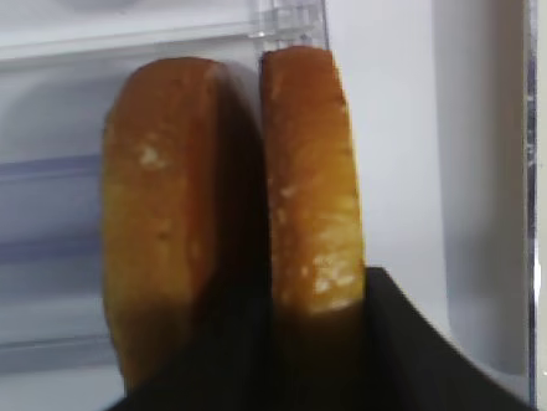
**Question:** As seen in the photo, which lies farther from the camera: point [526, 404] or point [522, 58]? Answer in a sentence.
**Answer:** Between point [526, 404] and point [522, 58], the one lying at greater depth is point [522, 58].

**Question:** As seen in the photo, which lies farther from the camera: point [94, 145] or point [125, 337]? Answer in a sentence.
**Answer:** Between point [94, 145] and point [125, 337], the one lying at greater depth is point [94, 145].

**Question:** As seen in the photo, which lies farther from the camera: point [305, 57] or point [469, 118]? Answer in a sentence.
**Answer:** Between point [305, 57] and point [469, 118], the one lying at greater depth is point [469, 118].

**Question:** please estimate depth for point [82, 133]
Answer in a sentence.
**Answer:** The camera is separated from point [82, 133] by 203 mm.

